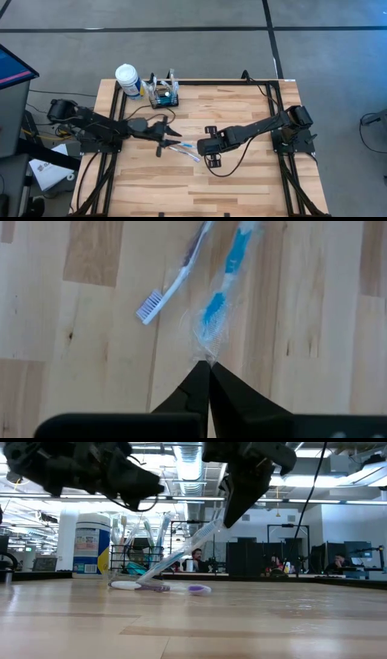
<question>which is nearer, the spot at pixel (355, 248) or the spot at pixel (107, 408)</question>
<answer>The spot at pixel (107, 408).</answer>
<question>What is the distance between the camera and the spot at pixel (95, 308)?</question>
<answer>Approximately 0.194 metres.</answer>
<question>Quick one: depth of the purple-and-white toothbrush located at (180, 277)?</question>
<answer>Approximately 0.207 metres.</answer>
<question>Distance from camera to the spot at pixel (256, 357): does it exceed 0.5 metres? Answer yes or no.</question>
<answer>No.</answer>
